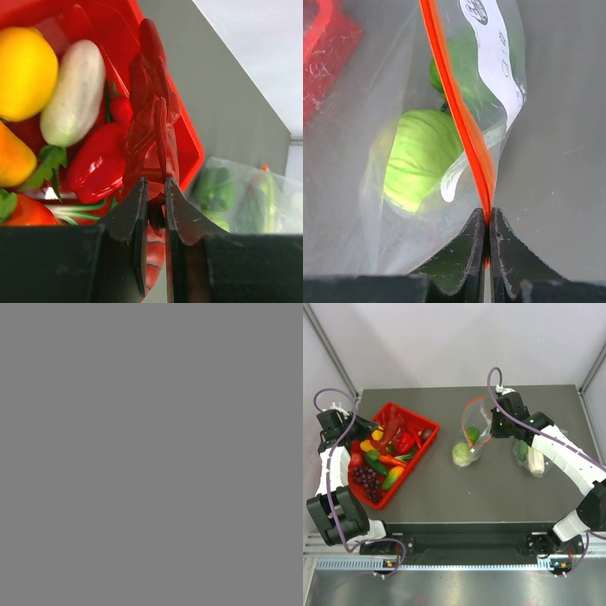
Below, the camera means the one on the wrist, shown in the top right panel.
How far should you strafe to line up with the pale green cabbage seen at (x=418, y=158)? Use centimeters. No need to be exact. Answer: Left: 6 centimeters.
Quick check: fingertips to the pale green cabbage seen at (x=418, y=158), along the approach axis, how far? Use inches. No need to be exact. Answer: Roughly 4 inches.
